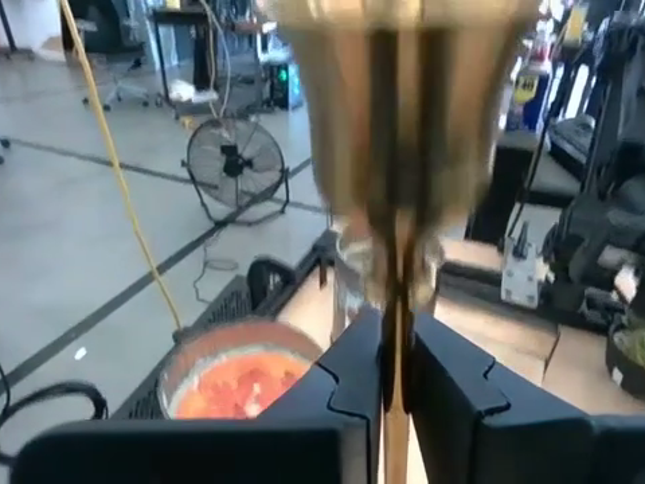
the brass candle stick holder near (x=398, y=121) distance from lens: 3 in
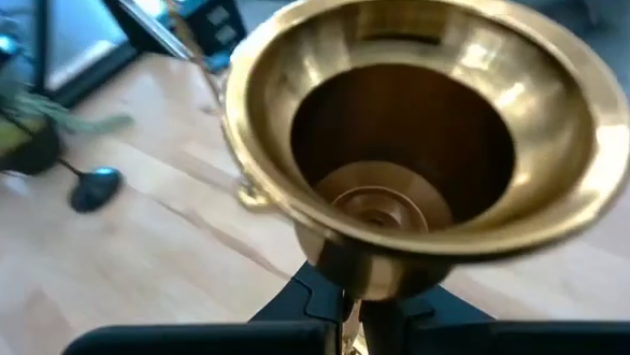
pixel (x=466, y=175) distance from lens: 3 in
